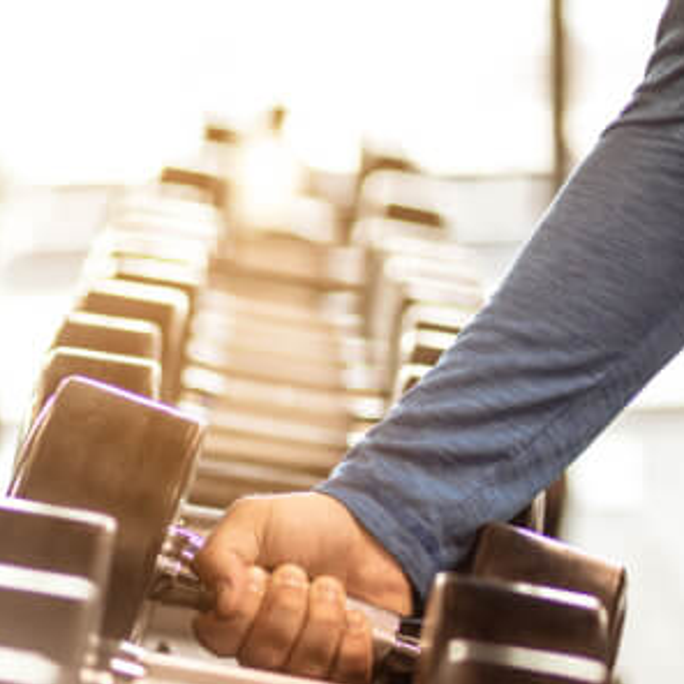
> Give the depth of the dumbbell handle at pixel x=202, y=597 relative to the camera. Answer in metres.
The dumbbell handle at pixel x=202, y=597 appears at a camera distance of 1.324 m.
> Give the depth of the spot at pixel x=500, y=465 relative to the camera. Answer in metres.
The spot at pixel x=500, y=465 appears at a camera distance of 1.367 m.
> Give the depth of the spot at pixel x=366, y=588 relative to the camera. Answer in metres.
The spot at pixel x=366, y=588 appears at a camera distance of 1.360 m.
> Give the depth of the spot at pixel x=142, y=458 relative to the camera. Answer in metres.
The spot at pixel x=142, y=458 appears at a camera distance of 1.262 m.
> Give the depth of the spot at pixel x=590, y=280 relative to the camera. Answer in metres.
The spot at pixel x=590, y=280 appears at a camera distance of 1.385 m.
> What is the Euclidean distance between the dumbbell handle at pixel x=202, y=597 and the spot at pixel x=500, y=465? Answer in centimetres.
The estimated distance from the spot at pixel x=500, y=465 to the dumbbell handle at pixel x=202, y=597 is 16.5 cm.
